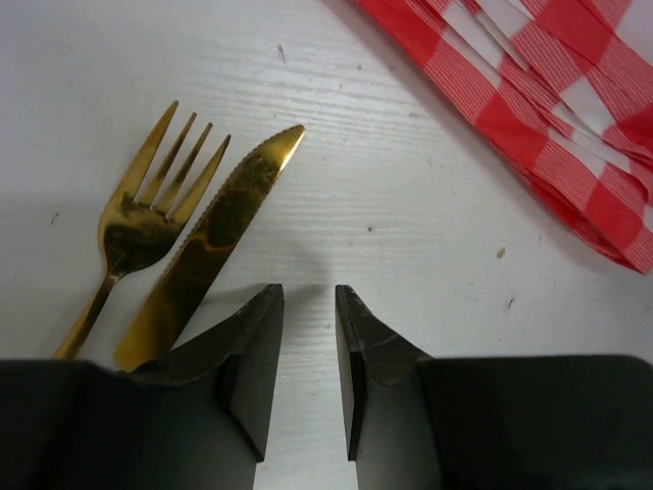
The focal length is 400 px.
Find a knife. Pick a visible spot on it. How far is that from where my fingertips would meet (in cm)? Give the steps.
Where the fingertips would meet: at (313, 294), depth ≈ 14.9 cm
Knife: at (180, 290), depth ≈ 14.1 cm
Ahead = object depth - fingertip depth = 14.1 - 14.9 = -0.8 cm
Right of the fingertips ≈ -4.7 cm
Down from the fingertips ≈ -0.2 cm
Straight-line distance = sqrt(ahead^2 + right^2 + down^2) = sqrt((-0.8)^2 + (-4.7)^2 + (-0.2)^2) = 4.8 cm
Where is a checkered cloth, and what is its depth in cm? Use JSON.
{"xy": [549, 77], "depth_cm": 16.7}
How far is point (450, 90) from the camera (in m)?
0.155
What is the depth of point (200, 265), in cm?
14.2
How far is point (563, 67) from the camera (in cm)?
16.8
